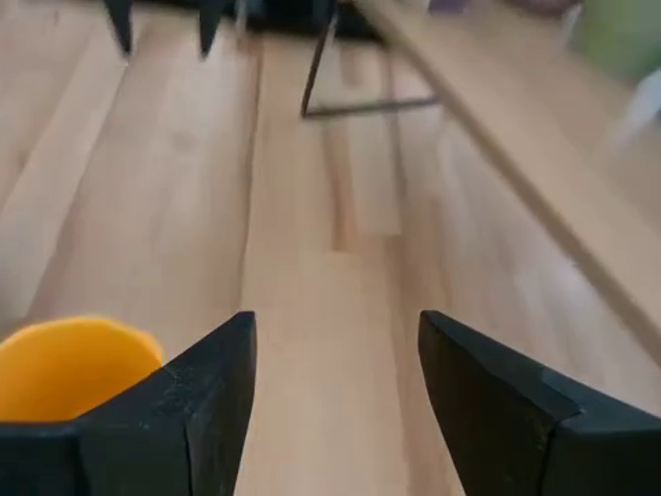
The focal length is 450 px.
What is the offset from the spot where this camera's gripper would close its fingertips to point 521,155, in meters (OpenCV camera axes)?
(0.099, -0.069, 0.137)

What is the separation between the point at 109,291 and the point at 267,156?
189 millimetres

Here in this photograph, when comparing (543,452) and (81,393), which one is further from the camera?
(81,393)

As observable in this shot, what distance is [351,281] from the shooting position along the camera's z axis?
1.156 feet

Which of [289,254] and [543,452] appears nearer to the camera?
[543,452]

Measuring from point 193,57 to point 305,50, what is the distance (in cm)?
13.4

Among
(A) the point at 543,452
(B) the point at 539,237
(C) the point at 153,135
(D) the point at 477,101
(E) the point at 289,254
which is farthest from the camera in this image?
(B) the point at 539,237

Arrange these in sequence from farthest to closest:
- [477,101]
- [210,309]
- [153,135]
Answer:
[153,135] > [210,309] > [477,101]

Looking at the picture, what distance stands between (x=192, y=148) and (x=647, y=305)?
0.349 metres

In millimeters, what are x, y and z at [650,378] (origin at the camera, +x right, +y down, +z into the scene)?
(253, 103, 366)

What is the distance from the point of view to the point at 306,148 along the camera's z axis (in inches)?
17.00

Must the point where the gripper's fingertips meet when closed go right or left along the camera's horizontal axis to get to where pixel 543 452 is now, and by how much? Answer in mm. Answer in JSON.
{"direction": "right", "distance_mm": 26}

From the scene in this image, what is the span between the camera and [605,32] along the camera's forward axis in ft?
1.009

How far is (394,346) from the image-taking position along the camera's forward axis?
0.327m

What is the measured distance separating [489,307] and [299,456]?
19.5 cm

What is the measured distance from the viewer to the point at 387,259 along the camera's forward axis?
0.373 meters

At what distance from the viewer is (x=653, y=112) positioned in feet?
1.013

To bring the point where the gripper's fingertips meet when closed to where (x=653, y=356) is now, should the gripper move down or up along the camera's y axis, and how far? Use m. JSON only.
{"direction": "down", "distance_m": 0.028}

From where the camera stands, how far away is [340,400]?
11.56 inches

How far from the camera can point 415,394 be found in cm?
30.9

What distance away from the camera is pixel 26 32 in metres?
0.441

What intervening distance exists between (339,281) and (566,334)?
19.1cm

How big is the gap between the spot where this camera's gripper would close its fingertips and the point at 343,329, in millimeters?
219

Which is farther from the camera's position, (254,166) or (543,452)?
(254,166)

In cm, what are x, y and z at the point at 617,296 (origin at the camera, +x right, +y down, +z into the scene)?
(12.9, 2.2, 20.8)

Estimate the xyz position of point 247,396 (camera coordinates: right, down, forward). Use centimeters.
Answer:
(-1.7, 3.0, 8.9)

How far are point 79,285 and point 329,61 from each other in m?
0.381
